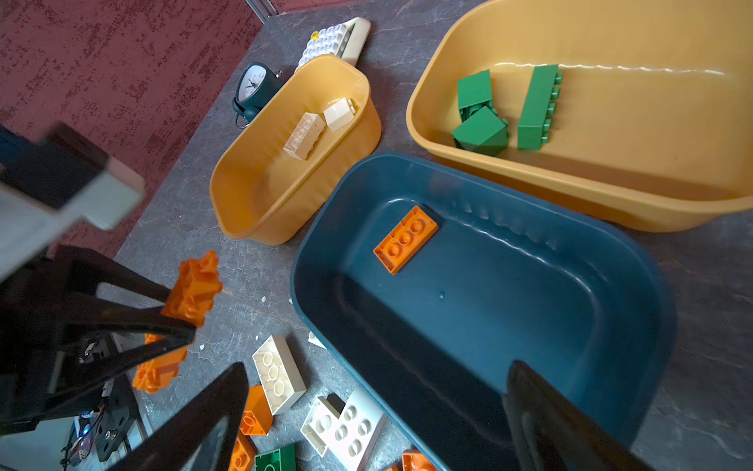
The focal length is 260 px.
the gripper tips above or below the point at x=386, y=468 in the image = Above
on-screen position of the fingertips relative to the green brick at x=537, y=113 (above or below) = Below
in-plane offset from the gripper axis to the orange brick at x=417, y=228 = Right: 4.4 centimeters; down: 3.0 centimeters
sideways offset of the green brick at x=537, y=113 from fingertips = Right: 14.2 centimeters
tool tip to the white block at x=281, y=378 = 21.7 centimeters
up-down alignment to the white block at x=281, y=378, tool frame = Down: 15.8 centimeters
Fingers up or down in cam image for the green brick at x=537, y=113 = Up
